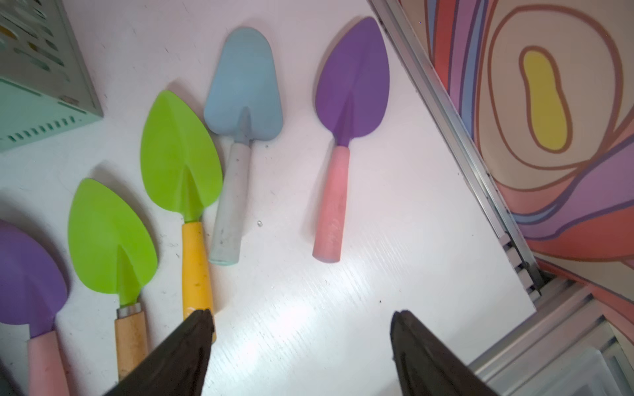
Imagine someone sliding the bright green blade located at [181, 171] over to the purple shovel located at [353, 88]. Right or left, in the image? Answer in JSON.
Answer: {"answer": "right"}
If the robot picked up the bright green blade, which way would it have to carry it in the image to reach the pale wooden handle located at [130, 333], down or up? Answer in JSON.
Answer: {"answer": "down"}
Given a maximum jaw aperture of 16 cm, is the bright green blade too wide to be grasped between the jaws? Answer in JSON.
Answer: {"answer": false}
